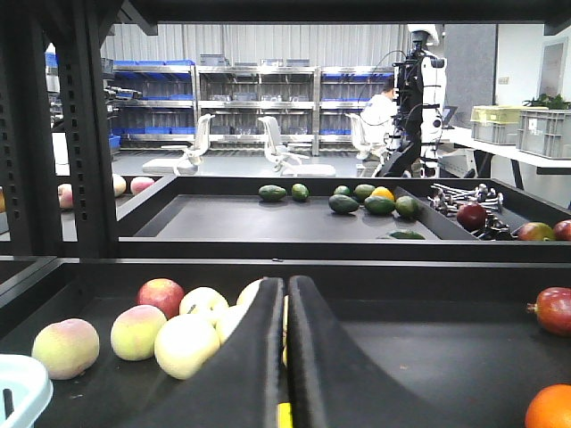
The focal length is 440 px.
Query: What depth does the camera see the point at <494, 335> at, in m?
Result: The depth of the point at <494, 335> is 0.70 m.
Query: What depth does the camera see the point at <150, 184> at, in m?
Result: The depth of the point at <150, 184> is 1.53 m.
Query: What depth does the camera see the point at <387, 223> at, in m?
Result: The depth of the point at <387, 223> is 1.27 m.
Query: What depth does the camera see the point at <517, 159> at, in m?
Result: The depth of the point at <517, 159> is 2.19 m.
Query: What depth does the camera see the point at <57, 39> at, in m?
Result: The depth of the point at <57, 39> is 0.74 m.
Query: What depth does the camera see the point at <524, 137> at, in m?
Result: The depth of the point at <524, 137> is 2.34 m.
